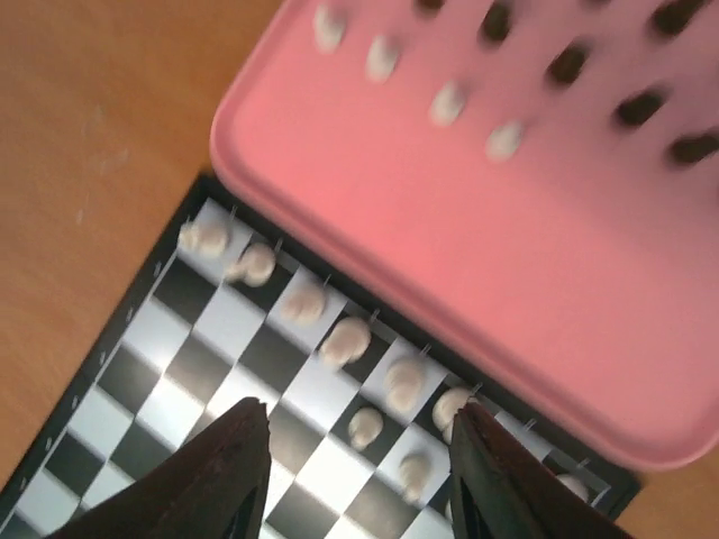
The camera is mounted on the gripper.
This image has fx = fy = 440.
the point at (15, 219) distance from viewpoint: 27.9 cm
depth margin the point at (46, 456) over the point at (582, 274): 3.5 cm
the point at (390, 147) distance to camera: 24.1 cm
spatial distance the point at (540, 112) to the point at (390, 147): 8.0 cm
depth reading for the point at (540, 112): 22.8 cm
d(the point at (46, 456), the point at (249, 239)): 18.4 cm
range to the point at (415, 314): 22.8 cm
